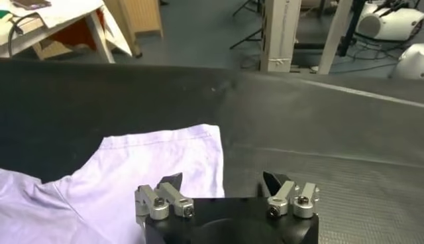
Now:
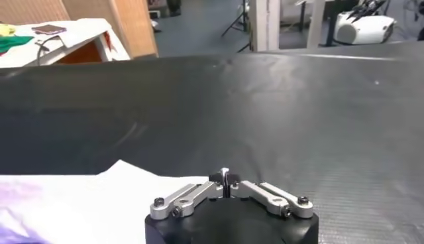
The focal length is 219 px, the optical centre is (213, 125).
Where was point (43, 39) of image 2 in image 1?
[20, 15]
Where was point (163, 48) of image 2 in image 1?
[169, 24]
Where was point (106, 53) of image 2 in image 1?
[99, 33]
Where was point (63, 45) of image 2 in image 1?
[44, 25]
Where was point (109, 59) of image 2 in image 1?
[102, 41]
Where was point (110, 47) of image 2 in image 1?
[104, 26]
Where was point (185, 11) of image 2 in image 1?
out of view
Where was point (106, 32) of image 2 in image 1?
[99, 10]
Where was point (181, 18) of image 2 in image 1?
out of view
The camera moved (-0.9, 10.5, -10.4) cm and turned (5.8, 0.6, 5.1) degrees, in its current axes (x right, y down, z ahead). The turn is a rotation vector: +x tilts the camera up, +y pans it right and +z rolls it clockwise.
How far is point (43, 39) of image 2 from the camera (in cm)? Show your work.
Same point in image 1: (20, 15)
Lens distortion: small
Corrected for the turn = (20, 15) rotated by (-5.8, -0.6, -5.1) degrees = (16, 57)
Parallax in x = 16 - 43 = -27 px
Pixels from centre = 16 - 213 = -197 px
Depth = (focal length * move right - pixels from centre * move ahead) / parallax = (219 * (-0.9) - (-197) * (-10.4)) / (-27) = (-197.1 - 2048.8) / (-27) = -2245.9 / (-27) = 83.2 cm
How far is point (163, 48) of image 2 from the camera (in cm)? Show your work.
Same point in image 1: (169, 24)
Lens distortion: small
Corrected for the turn = (169, 24) rotated by (-5.8, -0.6, -5.1) degrees = (161, 54)
Parallax in y = 54 - 48 = 6 px, too small to triangulate
Depth ~ 301.4 cm
